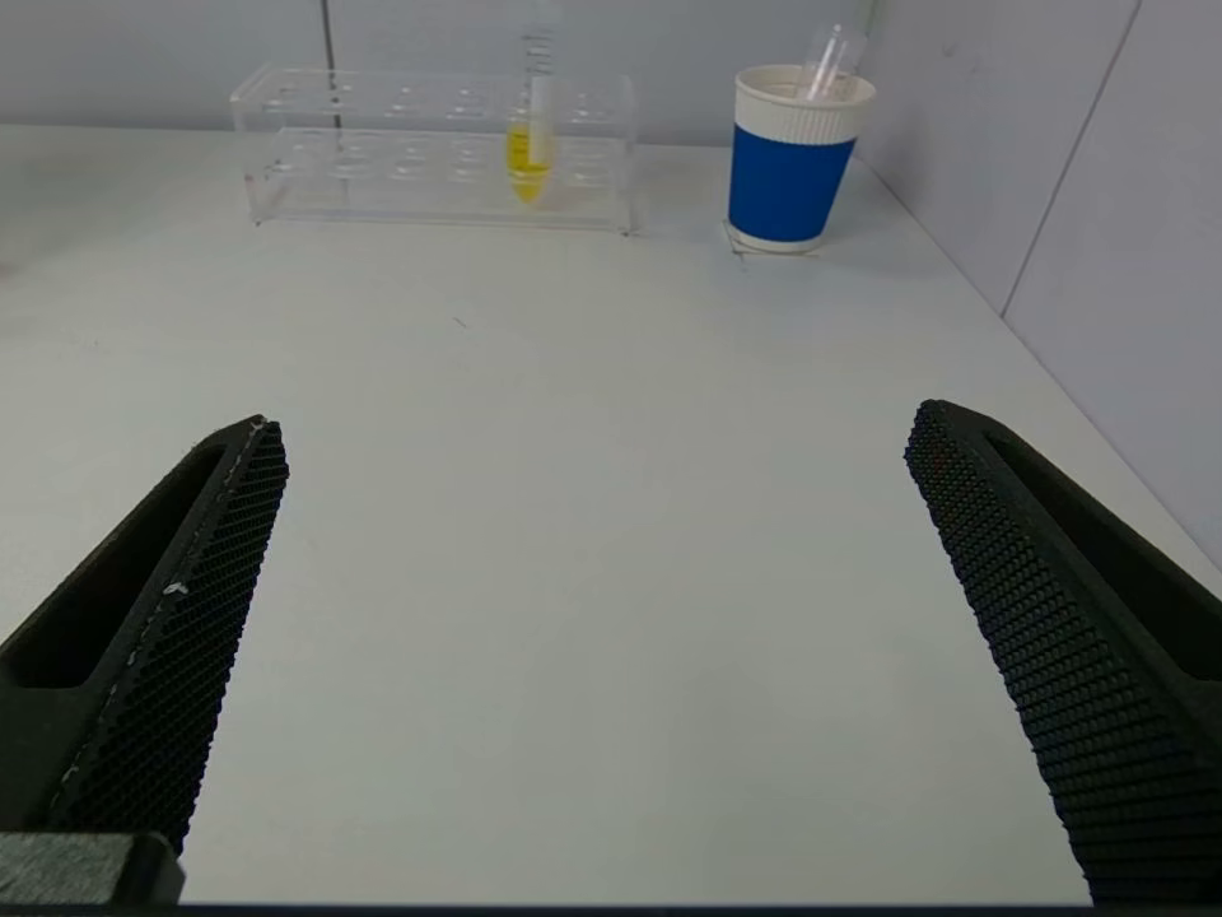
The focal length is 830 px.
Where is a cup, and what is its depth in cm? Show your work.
Position in the image: (796, 131)
Edges: (795, 252), (806, 68)
Size in pixels = sqrt((806 - 795)^2 + (252 - 68)^2) = 184 px
Physical size: about 10.9 cm
Depth = focal length * physical size / size in pixels = 830 * 10.9 / 184 = 49.2 cm
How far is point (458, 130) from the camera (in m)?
0.660
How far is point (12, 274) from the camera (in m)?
0.453
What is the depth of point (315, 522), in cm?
30.9
